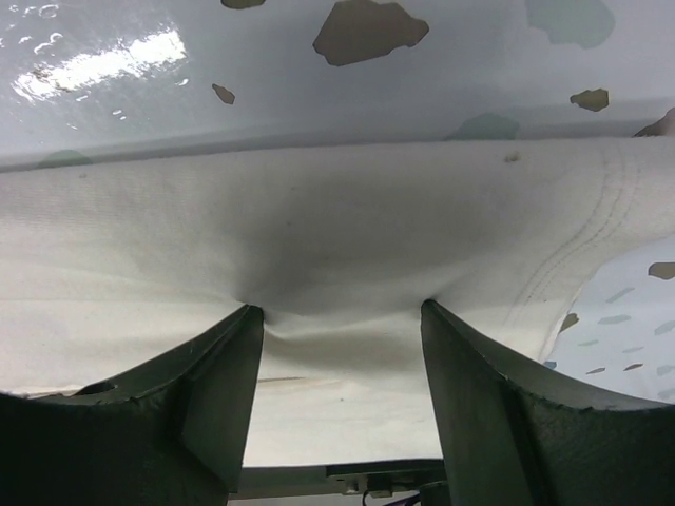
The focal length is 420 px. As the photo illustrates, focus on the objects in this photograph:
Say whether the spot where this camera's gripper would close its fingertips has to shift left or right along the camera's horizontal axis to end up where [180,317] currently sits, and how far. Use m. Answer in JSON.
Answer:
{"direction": "left", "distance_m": 0.057}

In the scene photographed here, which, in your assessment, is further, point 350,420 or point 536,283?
point 350,420

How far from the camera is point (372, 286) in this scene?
0.445 ft

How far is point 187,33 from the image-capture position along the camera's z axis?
0.255 ft

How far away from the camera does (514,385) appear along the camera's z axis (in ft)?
0.24

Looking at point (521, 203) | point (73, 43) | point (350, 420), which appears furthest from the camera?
point (350, 420)

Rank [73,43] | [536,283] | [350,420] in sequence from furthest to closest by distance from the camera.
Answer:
[350,420] > [536,283] > [73,43]

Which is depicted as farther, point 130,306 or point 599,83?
point 130,306

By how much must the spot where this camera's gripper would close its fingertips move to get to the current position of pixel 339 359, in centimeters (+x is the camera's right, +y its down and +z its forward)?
(-0.2, 2.4, 2.5)

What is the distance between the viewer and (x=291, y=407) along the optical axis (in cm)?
22.2

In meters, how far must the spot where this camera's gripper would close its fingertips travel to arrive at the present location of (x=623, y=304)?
0.11

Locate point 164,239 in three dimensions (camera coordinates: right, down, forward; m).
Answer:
(-0.051, -0.006, 0.116)

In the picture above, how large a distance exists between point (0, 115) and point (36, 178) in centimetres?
1.6

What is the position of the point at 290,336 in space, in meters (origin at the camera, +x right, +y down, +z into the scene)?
(-0.021, 0.029, 0.156)

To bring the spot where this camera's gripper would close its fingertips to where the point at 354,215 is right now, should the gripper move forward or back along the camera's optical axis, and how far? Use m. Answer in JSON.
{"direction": "back", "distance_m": 0.037}

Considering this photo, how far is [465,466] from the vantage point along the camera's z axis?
9.6cm

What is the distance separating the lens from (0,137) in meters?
0.10

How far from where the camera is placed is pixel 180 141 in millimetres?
96

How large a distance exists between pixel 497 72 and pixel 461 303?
0.08 meters

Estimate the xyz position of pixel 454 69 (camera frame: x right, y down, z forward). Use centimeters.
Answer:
(2.2, -3.9, 8.4)

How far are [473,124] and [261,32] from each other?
49 millimetres

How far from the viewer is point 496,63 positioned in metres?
0.08

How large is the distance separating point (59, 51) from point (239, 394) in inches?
3.51

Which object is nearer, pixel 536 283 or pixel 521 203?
pixel 521 203

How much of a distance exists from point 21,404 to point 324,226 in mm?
82

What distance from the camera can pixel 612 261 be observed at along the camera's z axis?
0.13 meters

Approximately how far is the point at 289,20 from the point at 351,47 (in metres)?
0.01
